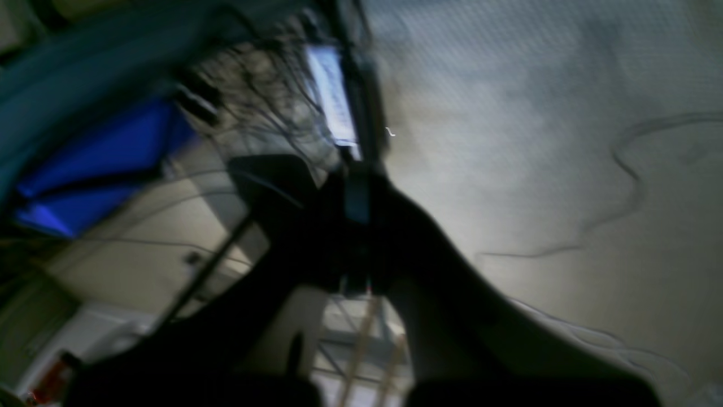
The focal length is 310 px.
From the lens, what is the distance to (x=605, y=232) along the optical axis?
18.9 cm

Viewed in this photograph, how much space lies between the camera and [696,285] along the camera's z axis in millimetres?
191

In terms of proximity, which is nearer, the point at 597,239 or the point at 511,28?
the point at 511,28

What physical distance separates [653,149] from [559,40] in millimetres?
75

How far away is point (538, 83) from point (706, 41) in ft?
0.204

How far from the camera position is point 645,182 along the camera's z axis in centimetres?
16.5

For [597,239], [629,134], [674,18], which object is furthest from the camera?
[597,239]

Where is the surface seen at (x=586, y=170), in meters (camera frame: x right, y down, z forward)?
(0.125, -0.019, 0.171)

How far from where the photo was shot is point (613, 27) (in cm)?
13.1

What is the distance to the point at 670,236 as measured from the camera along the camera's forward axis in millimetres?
178

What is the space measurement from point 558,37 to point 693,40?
0.167 ft

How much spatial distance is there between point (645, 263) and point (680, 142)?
0.085m

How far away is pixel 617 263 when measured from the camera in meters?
0.199

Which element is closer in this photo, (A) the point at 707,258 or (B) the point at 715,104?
(B) the point at 715,104

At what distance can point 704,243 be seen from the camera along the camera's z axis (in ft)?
0.571

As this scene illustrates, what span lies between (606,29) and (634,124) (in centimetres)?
4.9

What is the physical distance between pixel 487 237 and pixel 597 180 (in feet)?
0.240

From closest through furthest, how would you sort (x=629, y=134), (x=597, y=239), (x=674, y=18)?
1. (x=674, y=18)
2. (x=629, y=134)
3. (x=597, y=239)

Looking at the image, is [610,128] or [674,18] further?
[610,128]

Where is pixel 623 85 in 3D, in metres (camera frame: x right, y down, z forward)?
(0.122, -0.055, 0.142)

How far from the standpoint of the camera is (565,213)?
190 millimetres

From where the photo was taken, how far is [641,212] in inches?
6.89

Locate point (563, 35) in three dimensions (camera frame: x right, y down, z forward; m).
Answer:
(0.091, -0.076, 0.138)
